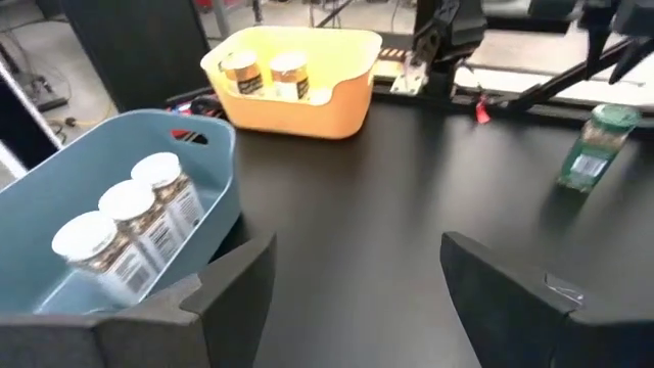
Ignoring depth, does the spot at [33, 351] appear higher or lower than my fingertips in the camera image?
The spot at [33, 351] is lower in the camera image.
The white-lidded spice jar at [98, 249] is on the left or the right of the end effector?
Left, I think.
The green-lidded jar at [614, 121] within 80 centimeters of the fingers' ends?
Yes.
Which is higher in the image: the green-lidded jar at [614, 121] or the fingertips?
In the image, the green-lidded jar at [614, 121] appears higher than the fingertips.
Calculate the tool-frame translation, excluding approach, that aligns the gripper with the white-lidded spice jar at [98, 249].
Move 21.7 centimeters left and 9.7 centimeters down.
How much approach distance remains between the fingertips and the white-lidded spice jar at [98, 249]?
Roughly 15.9 centimeters ahead of the tips.
